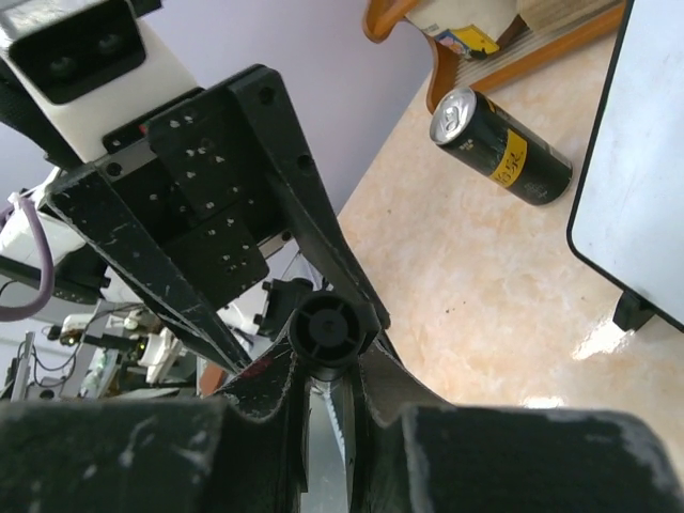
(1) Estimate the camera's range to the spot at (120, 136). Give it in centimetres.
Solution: Close to 16.8 centimetres.
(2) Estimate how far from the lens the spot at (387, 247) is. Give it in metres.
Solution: Approximately 0.641 metres.
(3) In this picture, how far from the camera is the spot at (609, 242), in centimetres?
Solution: 32.0 centimetres or so.
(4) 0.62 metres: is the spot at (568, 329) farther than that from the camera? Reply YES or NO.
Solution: NO
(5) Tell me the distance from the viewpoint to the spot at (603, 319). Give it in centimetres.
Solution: It's roughly 34.3 centimetres from the lens.
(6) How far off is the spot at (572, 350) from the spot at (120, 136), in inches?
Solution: I'd say 14.3 inches.
